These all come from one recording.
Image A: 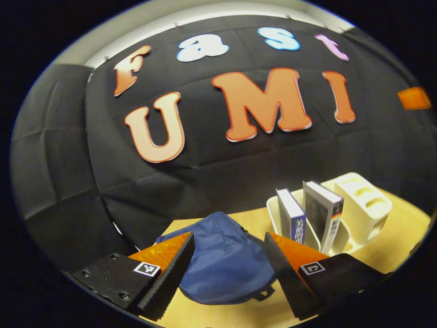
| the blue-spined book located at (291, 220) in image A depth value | 9.4 inches |
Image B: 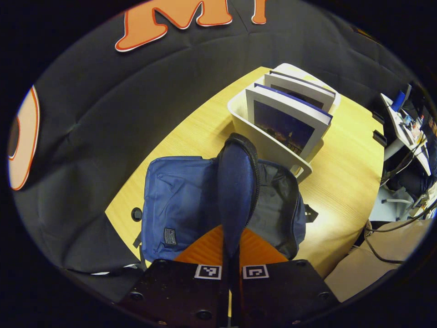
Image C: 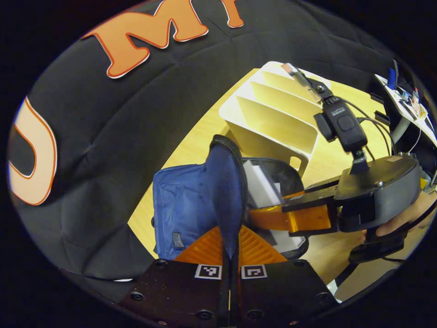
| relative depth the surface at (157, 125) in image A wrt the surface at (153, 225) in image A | -6.5 inches |
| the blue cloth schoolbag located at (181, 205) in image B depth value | 13.2 inches |
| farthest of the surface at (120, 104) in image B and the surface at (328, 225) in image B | the surface at (328, 225) in image B |
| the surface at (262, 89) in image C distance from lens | 14.5 inches |
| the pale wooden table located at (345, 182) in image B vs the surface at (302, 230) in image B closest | the surface at (302, 230) in image B |
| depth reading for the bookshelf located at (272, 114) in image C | 13.4 inches |
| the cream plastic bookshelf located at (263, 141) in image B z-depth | 13.0 inches |
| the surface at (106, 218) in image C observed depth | 15.3 inches |
